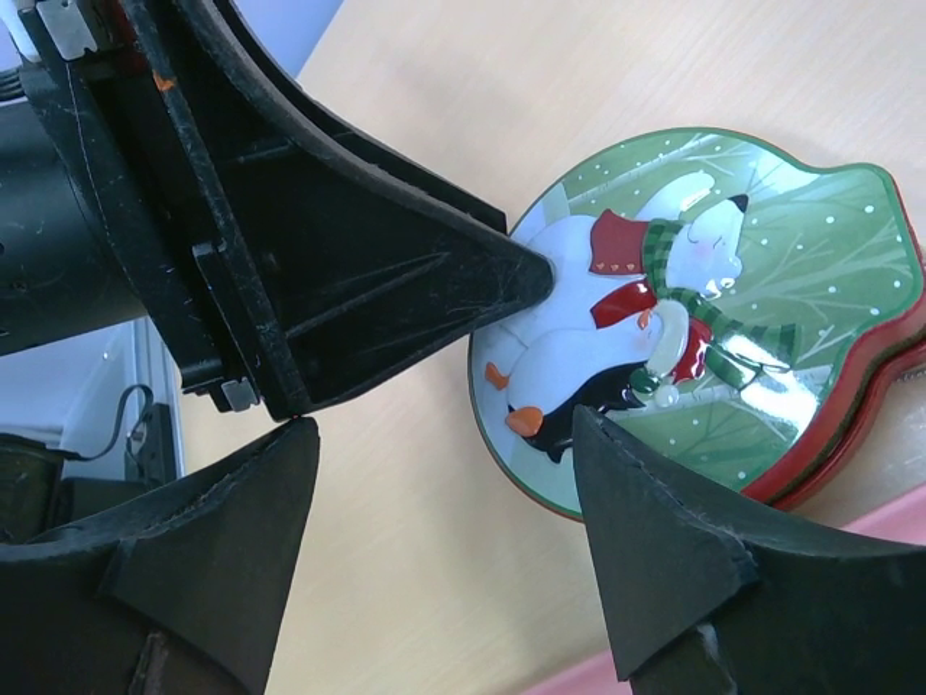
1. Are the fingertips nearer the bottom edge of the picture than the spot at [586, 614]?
No.
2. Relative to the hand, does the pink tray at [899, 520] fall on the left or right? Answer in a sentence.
Relative to my fingers, the pink tray at [899, 520] is on my right.
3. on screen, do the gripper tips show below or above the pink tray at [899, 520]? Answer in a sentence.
The gripper tips appear above the pink tray at [899, 520] in the picture.
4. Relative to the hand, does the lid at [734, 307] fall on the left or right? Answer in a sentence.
Relative to my fingers, the lid at [734, 307] is on my right.
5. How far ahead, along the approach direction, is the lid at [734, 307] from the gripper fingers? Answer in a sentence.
In the gripper's forward direction, the gap from the tips to the lid at [734, 307] measures 1.6 centimeters.
